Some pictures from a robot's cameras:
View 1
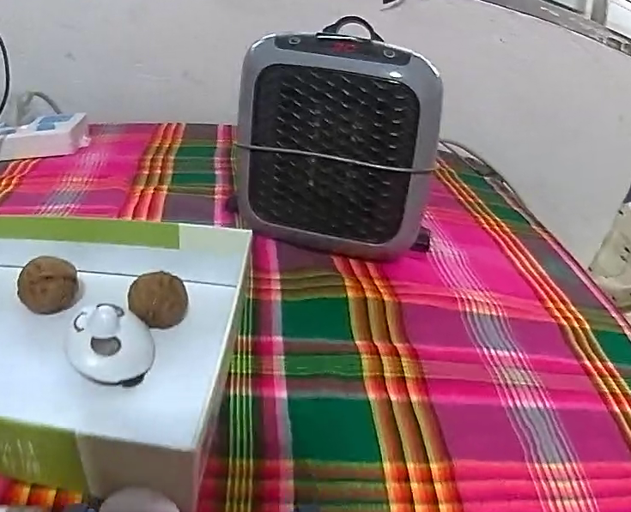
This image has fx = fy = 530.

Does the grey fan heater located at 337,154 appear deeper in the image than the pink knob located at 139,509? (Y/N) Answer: Y
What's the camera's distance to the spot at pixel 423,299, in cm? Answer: 30
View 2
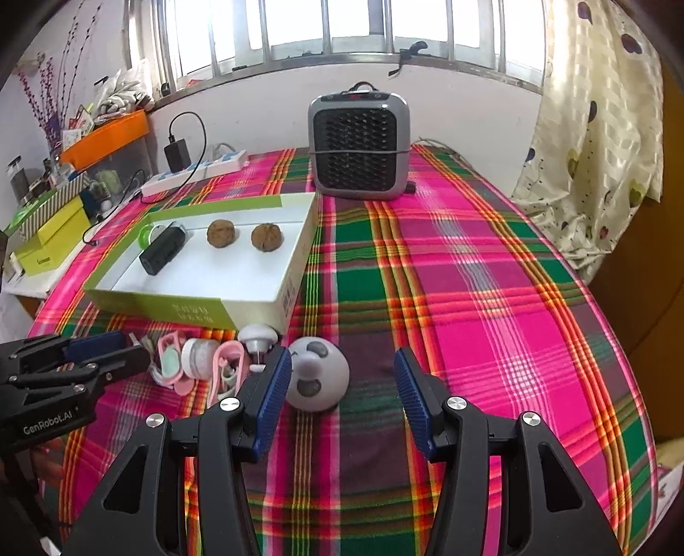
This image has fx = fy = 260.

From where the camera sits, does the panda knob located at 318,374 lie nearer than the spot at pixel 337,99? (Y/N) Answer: Y
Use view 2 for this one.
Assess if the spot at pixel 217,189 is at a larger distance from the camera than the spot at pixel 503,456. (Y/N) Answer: Y
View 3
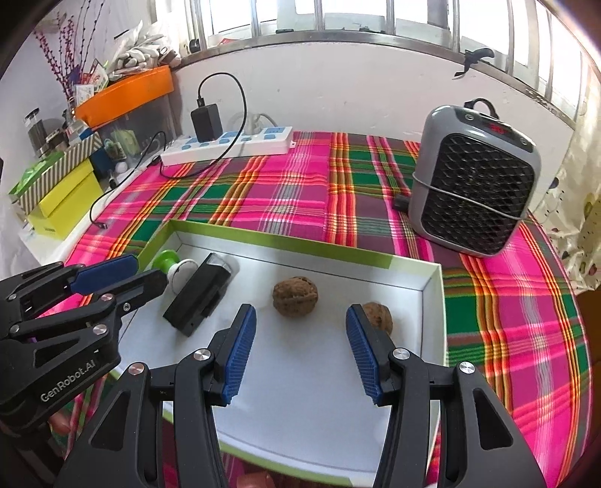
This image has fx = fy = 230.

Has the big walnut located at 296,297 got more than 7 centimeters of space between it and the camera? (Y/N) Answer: Y
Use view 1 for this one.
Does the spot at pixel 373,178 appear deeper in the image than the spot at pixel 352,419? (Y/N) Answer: Y
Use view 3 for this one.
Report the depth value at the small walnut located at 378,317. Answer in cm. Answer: 14
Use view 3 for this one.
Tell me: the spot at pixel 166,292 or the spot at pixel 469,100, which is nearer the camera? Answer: spot at pixel 166,292
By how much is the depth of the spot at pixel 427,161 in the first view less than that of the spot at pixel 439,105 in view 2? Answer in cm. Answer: 16
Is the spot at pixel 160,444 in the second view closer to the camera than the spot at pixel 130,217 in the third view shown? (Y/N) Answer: Y
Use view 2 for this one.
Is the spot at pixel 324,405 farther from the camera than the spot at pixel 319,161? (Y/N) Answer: N
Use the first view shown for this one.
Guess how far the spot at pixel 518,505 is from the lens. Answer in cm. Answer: 19
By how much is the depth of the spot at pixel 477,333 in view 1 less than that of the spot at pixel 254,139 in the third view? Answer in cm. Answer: 6
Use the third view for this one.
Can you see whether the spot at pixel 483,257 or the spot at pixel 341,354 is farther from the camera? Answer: spot at pixel 483,257
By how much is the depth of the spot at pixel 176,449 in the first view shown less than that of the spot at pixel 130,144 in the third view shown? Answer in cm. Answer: 24
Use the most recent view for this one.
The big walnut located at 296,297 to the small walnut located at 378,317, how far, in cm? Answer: 5
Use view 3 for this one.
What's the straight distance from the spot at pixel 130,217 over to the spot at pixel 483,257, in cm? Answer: 45
